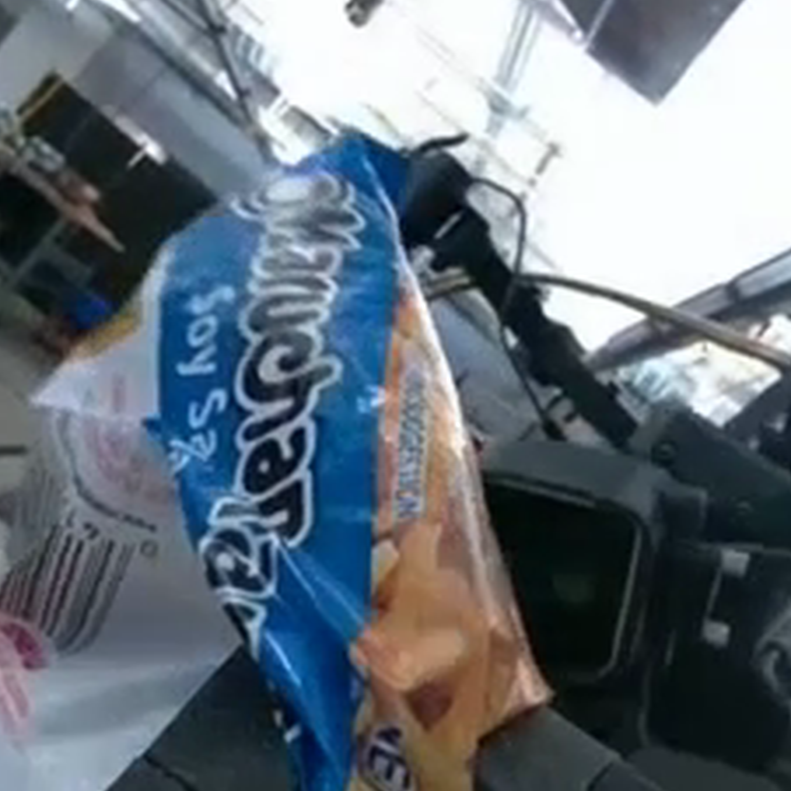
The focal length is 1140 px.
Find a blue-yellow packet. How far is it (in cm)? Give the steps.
Pixel: (306, 421)
Opposite edges: (251, 643), (502, 580)
Span in pixels = √((502 − 251)² + (643 − 580)²) = 259 px
Physical span ≈ 2.0 cm
Distance = focal length × physical span / span in pixels = 1140 × 2.0 / 259 = 8.8 cm
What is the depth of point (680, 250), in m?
4.644
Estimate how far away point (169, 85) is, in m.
5.412
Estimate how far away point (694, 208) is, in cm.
446.9
